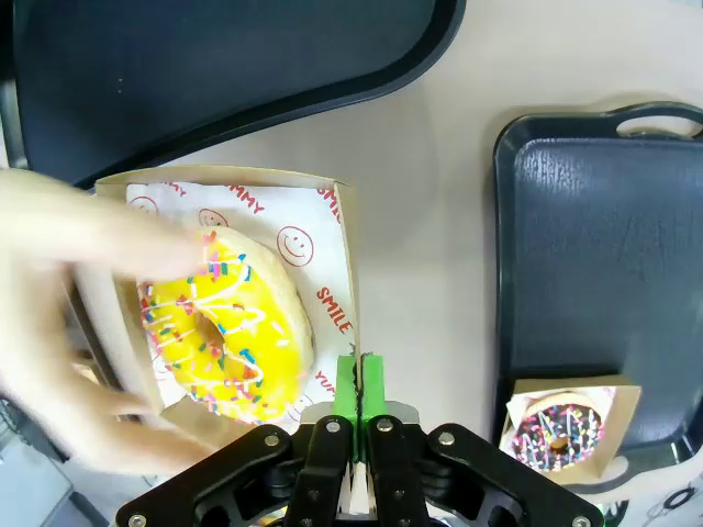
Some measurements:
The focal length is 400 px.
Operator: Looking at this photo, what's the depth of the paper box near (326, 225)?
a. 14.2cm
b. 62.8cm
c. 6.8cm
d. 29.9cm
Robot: a.
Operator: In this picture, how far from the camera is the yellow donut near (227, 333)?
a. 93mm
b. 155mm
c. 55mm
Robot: b.
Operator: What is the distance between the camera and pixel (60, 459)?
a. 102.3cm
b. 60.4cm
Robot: a.
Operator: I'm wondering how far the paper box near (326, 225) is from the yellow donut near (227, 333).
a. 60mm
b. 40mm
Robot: a.
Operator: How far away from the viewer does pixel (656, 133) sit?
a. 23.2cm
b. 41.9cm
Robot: a.
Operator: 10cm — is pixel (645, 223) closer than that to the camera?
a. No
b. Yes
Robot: a.
